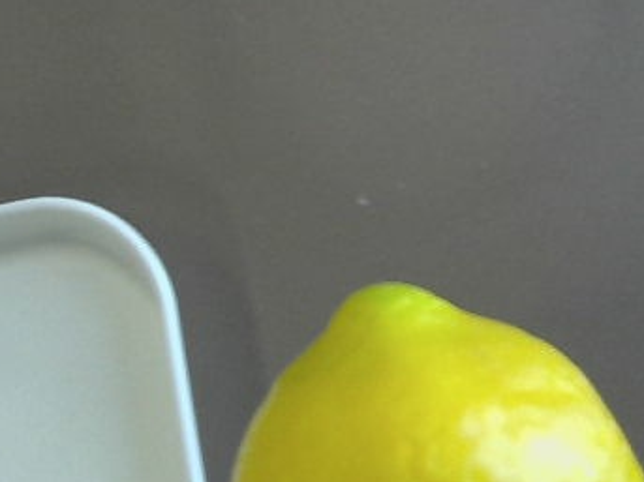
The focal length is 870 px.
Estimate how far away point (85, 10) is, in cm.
24.6
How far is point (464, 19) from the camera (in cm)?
23.6
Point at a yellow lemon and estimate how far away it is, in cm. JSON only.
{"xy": [429, 436], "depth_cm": 12.1}
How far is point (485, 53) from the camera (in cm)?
23.4
